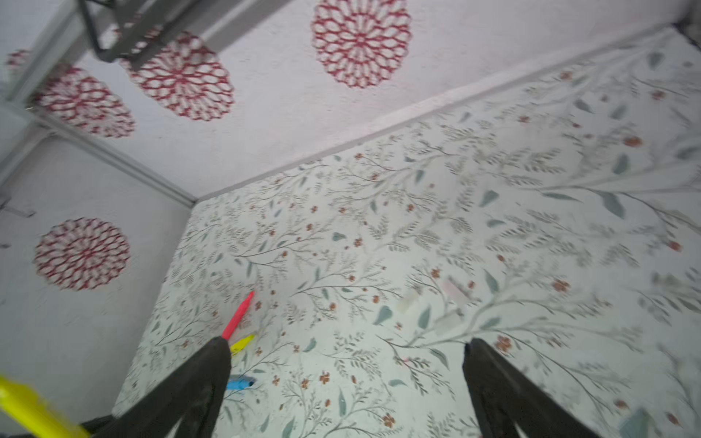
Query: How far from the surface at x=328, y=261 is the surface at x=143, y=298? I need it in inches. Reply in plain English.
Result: The real-world distance between the surface at x=143, y=298 and the surface at x=328, y=261 is approximately 24.7 inches.
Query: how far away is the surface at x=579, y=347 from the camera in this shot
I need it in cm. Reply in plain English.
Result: The camera sees the surface at x=579, y=347 at a depth of 25.2 centimetres.
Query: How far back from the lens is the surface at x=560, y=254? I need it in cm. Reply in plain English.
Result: From the viewpoint of this photo, the surface at x=560, y=254 is 29.4 centimetres away.
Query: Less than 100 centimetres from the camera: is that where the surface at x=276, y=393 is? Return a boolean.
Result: true
